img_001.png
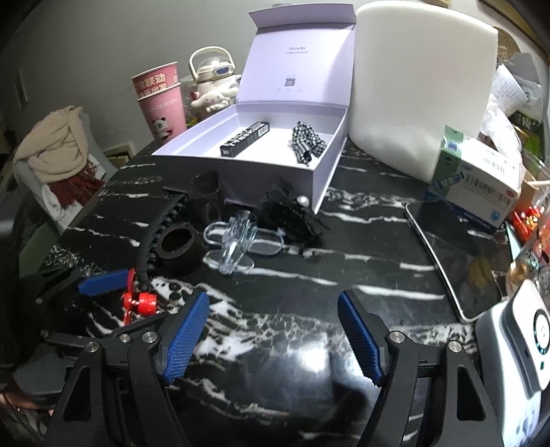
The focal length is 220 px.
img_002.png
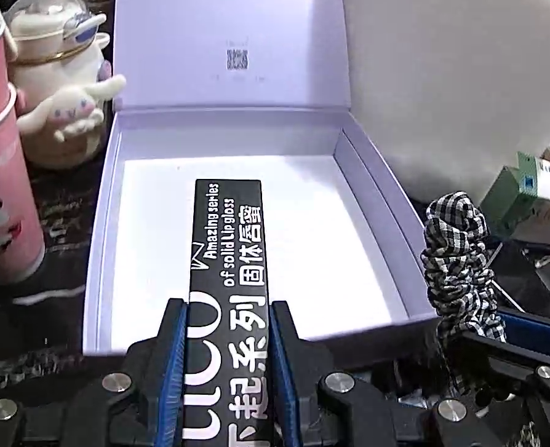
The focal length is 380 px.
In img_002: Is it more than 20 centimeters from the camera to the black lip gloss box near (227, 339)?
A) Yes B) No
B

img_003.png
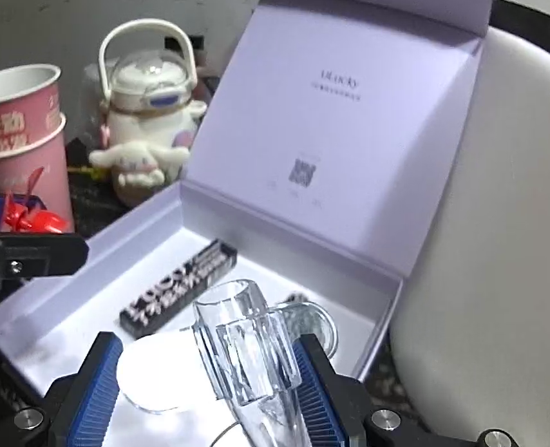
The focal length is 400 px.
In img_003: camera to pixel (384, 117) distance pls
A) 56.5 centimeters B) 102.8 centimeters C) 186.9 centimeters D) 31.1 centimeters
D

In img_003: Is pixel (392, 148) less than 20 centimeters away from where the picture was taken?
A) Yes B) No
B

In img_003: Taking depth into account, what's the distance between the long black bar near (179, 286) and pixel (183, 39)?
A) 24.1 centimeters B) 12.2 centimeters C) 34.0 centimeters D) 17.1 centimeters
A

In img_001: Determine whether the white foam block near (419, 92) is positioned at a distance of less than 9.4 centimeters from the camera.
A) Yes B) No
B

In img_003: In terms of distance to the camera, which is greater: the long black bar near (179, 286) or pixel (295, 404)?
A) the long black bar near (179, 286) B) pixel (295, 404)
A

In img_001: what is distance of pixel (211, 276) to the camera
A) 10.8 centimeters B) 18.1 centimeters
B

